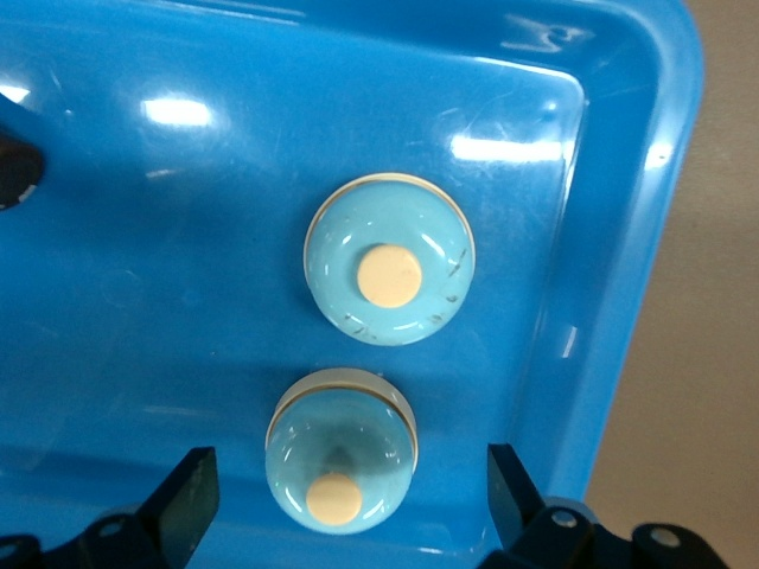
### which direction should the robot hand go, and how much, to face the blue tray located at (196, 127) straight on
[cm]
6.0 centimeters left, then 11.8 centimeters up.

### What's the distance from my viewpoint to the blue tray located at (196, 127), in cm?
17.4 centimeters.

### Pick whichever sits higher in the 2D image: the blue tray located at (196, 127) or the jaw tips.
The blue tray located at (196, 127).

